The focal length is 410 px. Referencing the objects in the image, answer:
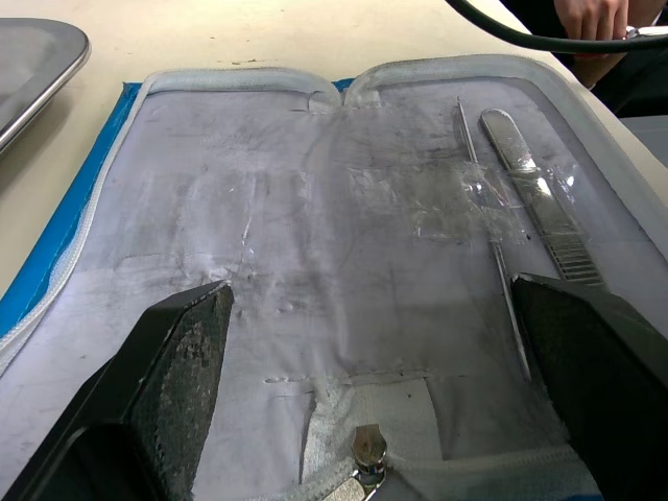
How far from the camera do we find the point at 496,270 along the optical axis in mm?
113

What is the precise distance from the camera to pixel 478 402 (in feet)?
0.296

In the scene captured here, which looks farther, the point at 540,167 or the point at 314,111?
the point at 314,111

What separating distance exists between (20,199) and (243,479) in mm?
132

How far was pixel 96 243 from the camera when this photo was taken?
127 millimetres

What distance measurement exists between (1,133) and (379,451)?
16.3 centimetres

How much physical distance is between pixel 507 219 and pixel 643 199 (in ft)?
0.134

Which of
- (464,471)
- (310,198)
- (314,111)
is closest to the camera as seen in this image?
(464,471)

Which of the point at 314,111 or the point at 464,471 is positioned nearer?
the point at 464,471

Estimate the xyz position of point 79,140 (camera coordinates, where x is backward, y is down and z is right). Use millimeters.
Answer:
(-173, -47, -109)

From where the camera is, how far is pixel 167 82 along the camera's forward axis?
179 millimetres

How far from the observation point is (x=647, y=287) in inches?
4.26

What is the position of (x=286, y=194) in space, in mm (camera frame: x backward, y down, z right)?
(-139, -19, -16)

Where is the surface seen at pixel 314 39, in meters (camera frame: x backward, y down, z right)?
(-0.245, -0.126, -0.012)

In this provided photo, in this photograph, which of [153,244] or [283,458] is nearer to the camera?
[283,458]

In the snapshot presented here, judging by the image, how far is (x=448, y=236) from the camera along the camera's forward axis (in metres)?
0.122

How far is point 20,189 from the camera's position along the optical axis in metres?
0.152

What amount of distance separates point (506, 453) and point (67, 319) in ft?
0.368

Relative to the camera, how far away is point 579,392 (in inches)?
2.83

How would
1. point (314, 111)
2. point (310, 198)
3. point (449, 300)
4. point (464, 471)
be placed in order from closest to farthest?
point (464, 471) → point (449, 300) → point (310, 198) → point (314, 111)

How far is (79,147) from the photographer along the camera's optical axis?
16.9 centimetres

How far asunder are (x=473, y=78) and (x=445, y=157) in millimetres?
58

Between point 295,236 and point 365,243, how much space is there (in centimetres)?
2.2
